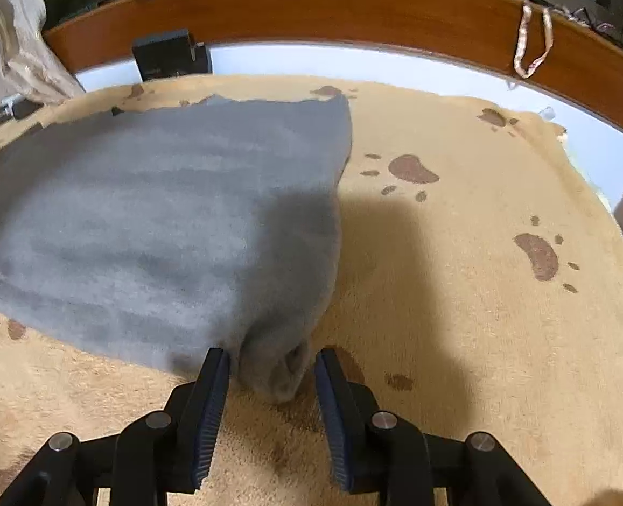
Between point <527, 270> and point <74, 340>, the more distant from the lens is point <527, 270>.
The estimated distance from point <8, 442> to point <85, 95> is 23.7 inches.
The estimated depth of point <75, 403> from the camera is 4.7 inches.
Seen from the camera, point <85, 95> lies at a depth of 18.2 inches.
